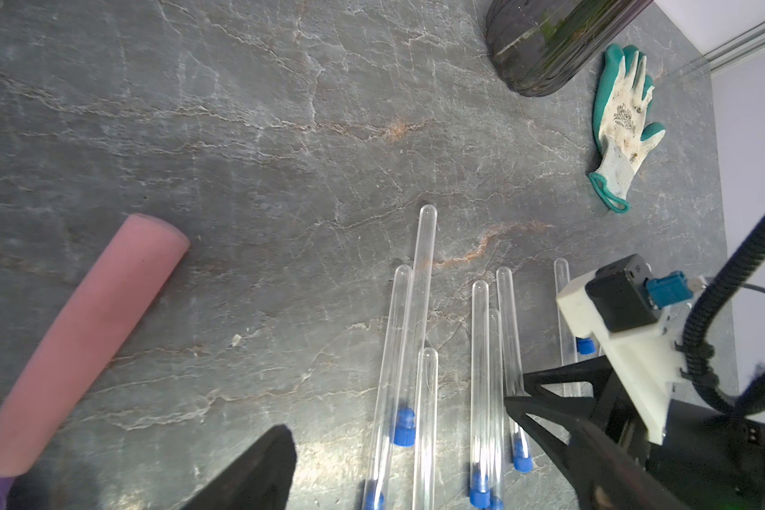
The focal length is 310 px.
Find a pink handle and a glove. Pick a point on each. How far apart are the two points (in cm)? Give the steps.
Pink handle: pixel (100, 314), depth ≈ 13.1 cm
Glove: pixel (623, 97), depth ≈ 38.8 cm
Gap in the image plane ≈ 44.9 cm
Depth gap = 38.8 - 13.1 = 25.7 cm
Total distance = √(gap in the image plane² + depth gap²) = √(44.9² + 25.7²) = 51.7 cm
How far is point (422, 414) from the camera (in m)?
0.223
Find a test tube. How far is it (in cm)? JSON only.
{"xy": [417, 314], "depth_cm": 22.8}
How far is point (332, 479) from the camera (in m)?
0.189
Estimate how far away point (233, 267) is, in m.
0.173
